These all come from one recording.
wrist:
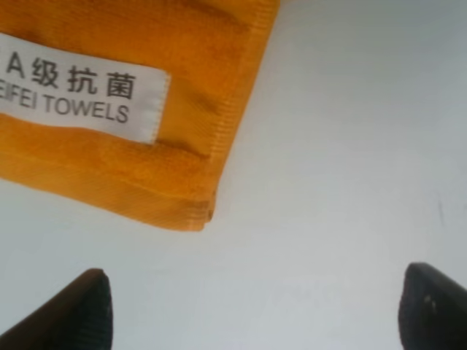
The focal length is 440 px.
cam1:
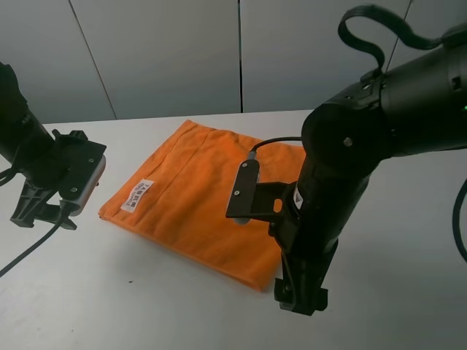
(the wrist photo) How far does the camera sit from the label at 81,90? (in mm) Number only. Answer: 157
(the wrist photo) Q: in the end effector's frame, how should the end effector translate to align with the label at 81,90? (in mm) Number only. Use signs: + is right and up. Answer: [-58, 43]
